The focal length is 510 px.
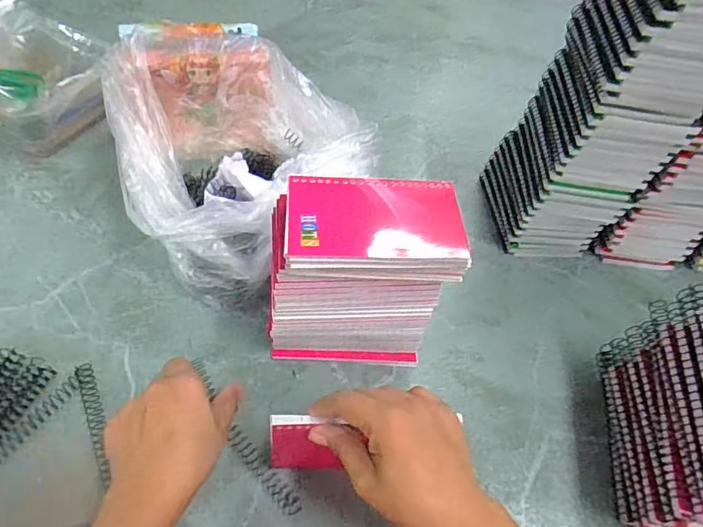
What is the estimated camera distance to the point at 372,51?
0.81m

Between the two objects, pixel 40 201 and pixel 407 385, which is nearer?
pixel 407 385

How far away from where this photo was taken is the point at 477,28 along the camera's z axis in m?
0.88

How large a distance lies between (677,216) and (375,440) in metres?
0.42

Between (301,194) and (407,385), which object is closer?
(301,194)

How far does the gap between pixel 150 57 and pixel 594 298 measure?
0.53 metres

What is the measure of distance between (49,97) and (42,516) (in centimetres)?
42.2

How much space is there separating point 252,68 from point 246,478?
1.318ft

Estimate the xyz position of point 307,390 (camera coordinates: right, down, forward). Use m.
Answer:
(-0.038, 0.109, 0.433)

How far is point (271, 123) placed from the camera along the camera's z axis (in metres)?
0.56

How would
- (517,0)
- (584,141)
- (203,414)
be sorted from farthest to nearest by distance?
1. (517,0)
2. (584,141)
3. (203,414)

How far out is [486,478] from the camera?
1.338 feet

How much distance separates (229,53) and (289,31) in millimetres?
330

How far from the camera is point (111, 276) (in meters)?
0.49

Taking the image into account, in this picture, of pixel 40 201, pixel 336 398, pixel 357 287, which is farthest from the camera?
pixel 40 201

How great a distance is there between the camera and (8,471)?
0.37 m

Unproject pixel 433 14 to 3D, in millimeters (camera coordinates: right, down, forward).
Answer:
(148, -451, 916)

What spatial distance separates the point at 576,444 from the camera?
16.91 inches

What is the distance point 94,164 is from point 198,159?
11.9 cm

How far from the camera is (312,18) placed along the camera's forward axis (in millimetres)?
859

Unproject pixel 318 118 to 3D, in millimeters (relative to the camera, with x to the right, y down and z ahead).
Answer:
(-34, -151, 529)

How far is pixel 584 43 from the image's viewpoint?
44.9 centimetres

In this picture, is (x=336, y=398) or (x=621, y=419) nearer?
(x=336, y=398)
